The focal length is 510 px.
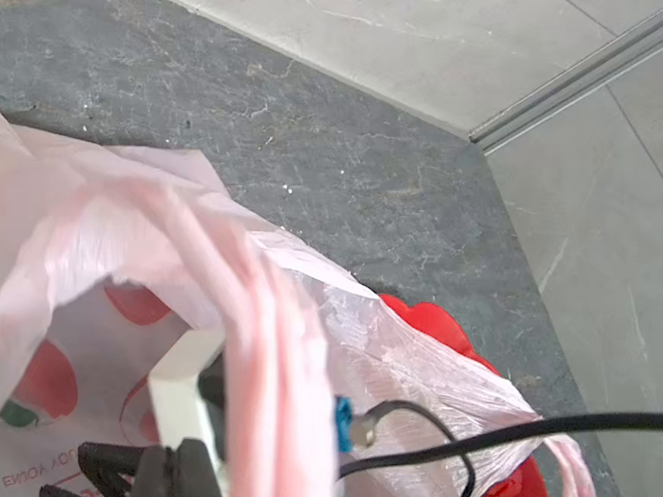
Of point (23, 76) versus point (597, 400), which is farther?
point (597, 400)

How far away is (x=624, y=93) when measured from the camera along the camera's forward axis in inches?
35.43

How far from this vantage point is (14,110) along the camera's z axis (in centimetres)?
36.4

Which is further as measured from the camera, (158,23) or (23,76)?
(158,23)

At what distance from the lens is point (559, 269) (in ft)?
3.072

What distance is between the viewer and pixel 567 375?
828mm

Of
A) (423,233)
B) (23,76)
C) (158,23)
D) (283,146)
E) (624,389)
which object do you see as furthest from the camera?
(624,389)

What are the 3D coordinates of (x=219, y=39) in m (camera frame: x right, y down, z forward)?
(-0.135, -0.242, 0.600)

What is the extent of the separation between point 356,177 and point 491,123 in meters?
0.405

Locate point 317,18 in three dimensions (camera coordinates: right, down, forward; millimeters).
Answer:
(-20, -292, 689)

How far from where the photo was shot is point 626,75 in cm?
90.0

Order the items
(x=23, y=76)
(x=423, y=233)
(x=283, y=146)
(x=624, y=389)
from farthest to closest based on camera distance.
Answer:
(x=624, y=389)
(x=423, y=233)
(x=283, y=146)
(x=23, y=76)

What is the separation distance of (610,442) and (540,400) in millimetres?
142

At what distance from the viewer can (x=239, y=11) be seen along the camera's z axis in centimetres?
63.8

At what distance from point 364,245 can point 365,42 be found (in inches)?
11.66

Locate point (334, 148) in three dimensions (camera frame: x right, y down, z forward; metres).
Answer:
(0.000, -0.122, 0.675)

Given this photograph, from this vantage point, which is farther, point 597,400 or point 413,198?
point 597,400

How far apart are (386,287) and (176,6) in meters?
0.393

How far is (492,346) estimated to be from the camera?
0.730 meters

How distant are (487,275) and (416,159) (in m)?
0.175

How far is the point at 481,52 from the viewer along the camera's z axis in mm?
834

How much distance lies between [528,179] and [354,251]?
480 mm

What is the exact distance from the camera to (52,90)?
400 millimetres
